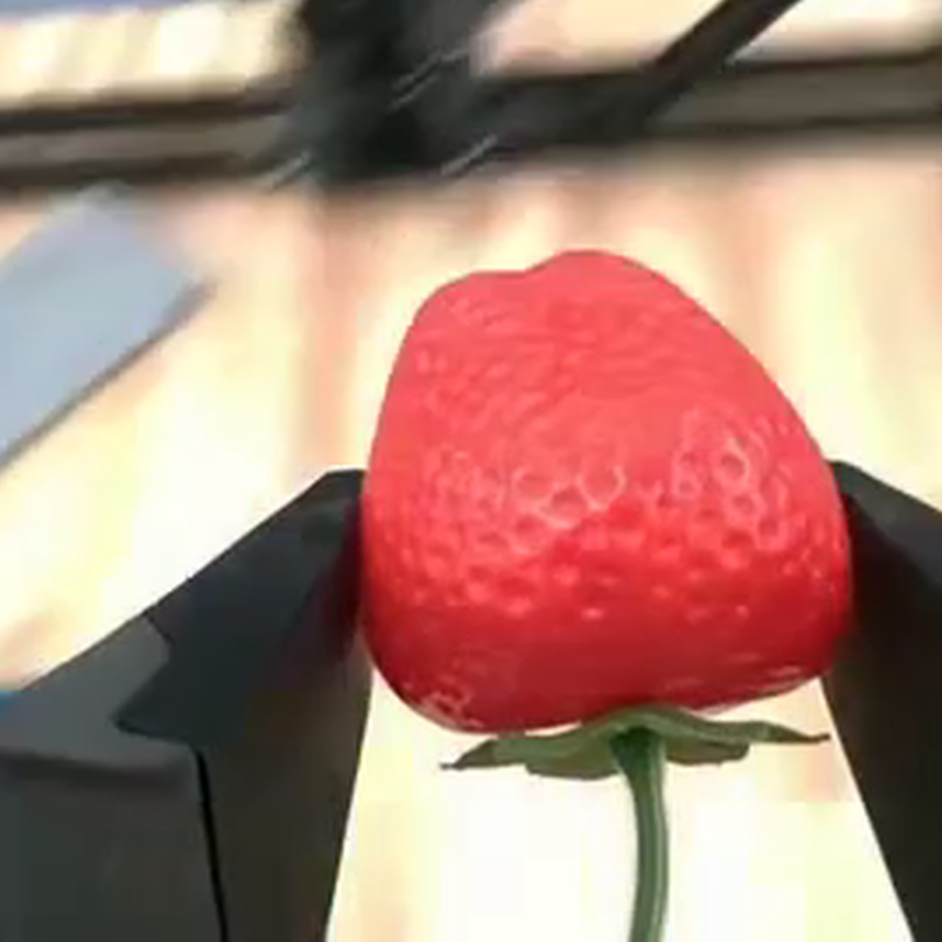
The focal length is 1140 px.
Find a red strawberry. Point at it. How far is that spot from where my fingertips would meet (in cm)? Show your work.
Where the fingertips would meet: at (586, 520), depth ≈ 11.0 cm
Red strawberry: at (600, 495), depth ≈ 8.7 cm
Ahead = object depth − fingertip depth = 8.7 − 11.0 = -2.3 cm
Right of the fingertips ≈ -0.1 cm
Down from the fingertips ≈ -0.6 cm
Straight-line distance = √(ahead² + right² + down²) = √((-2.3)² + (-0.1)² + (-0.6)²) = 2.4 cm
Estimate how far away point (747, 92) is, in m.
0.680
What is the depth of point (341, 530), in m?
0.090
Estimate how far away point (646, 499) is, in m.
0.086
